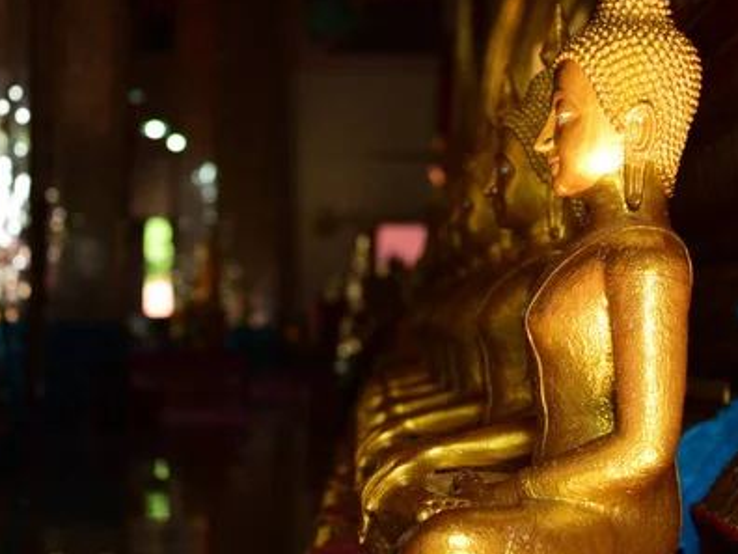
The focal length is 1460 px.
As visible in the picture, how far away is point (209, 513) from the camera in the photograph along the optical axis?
6.65 metres

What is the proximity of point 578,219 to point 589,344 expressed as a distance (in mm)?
567

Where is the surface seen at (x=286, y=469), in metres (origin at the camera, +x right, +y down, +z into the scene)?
(-0.48, 1.12, 8.58)

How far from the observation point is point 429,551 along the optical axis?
192 centimetres

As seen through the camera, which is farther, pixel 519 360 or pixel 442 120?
pixel 442 120

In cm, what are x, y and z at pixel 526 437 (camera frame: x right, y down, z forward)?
(27, 27, 248)

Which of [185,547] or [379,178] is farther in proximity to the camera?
[379,178]

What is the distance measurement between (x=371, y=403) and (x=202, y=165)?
55.3 feet

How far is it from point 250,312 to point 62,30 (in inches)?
382

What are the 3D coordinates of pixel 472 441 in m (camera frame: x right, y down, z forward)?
(0.17, 0.28, 2.47)

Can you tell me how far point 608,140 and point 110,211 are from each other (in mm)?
9540

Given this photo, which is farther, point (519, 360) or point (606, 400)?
point (519, 360)

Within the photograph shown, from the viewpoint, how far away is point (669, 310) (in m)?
2.01

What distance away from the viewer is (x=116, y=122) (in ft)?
37.1

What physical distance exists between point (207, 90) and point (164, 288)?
117 inches

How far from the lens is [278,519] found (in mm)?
6468

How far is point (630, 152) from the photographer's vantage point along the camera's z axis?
84.3 inches

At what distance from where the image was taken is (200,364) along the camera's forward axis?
587 inches

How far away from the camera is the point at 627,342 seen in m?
2.01

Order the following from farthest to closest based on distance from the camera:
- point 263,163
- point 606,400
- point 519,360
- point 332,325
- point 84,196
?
1. point 263,163
2. point 332,325
3. point 84,196
4. point 519,360
5. point 606,400

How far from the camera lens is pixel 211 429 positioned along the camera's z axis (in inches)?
462

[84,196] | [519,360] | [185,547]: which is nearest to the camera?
[519,360]

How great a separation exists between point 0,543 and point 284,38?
17605mm
